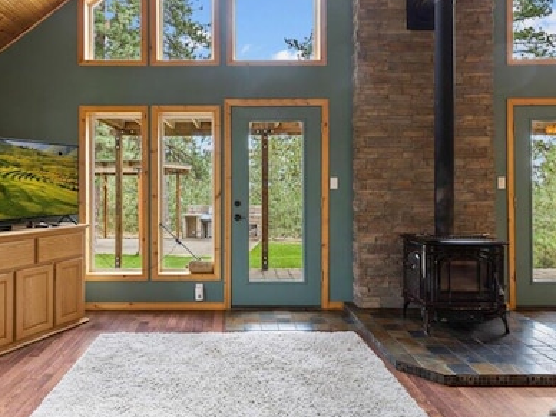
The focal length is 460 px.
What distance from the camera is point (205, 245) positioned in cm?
482

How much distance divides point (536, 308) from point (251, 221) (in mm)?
3055

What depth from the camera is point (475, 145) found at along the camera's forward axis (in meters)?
4.71

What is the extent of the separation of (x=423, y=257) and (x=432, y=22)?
7.71ft

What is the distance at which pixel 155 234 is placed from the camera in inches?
186

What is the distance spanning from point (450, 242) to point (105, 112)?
354 centimetres

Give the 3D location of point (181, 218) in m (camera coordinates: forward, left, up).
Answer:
(4.81, 1.04, -0.10)

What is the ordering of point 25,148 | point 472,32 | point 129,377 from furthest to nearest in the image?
1. point 472,32
2. point 25,148
3. point 129,377

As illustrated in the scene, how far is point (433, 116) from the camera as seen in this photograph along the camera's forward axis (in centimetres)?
467

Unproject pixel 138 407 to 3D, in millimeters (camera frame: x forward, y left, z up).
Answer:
(2618, 813, -1148)

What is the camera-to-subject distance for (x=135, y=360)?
10.9 ft

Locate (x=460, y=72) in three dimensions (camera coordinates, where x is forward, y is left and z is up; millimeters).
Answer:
(4664, -1801, 1362)

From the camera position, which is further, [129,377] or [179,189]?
[179,189]

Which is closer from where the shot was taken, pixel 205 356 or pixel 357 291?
pixel 205 356

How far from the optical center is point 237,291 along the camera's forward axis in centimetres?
479

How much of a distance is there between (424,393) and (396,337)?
810mm

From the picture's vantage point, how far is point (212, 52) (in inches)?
186

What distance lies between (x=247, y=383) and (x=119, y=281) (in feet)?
7.33

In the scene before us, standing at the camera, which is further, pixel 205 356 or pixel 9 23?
pixel 9 23

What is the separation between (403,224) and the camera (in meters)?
4.68

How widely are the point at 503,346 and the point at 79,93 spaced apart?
448 cm

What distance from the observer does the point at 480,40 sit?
4.68m

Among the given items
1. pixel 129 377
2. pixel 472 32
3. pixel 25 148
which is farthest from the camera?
pixel 472 32
